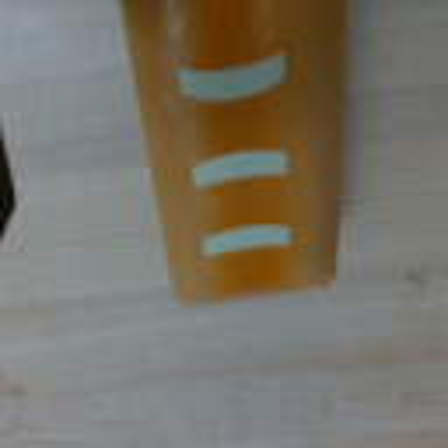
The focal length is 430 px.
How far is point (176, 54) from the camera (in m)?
0.085
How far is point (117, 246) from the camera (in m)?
0.136
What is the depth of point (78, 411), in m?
0.175
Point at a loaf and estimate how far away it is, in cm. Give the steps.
Location: (236, 148)
Opposite edges: (148, 152), (341, 152)
Size in pixels = 341 - 148 = 193 px
Physical size: about 4.4 cm
Distance = focal length * physical size / size in pixels = 430 * 4.4 / 193 = 9.8 cm
